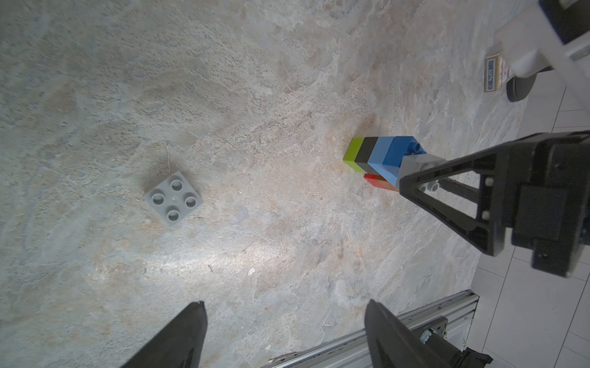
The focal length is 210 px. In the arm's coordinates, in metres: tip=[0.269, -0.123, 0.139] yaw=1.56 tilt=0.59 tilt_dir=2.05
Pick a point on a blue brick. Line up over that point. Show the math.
Blue brick: pixel (404, 146)
Going straight down, the gripper lands at: (221, 225)
Gap right in the picture ≈ 0.175 m
Gap up in the picture ≈ 0.070 m
Picture right, in the arm's axes = (cos(yaw), sin(yaw)) = (cos(1.56), sin(1.56)) = (0.011, 1.000)
Picture up, in the arm's axes = (-sin(yaw), cos(yaw)) = (-1.000, 0.011)
Move = gap right × picture right + gap up × picture up = 0.175 × (0.011, 1.000) + 0.070 × (-1.000, 0.011) = (-0.068, 0.176) m
Target = tip + move = (0.269, -0.123) + (-0.068, 0.176) = (0.201, 0.053) m
Length of the move = √((-0.068)² + 0.176²) = 0.189 m
Lined up already (within 0.02 m)? 0.189 ≥ 0.02, so no
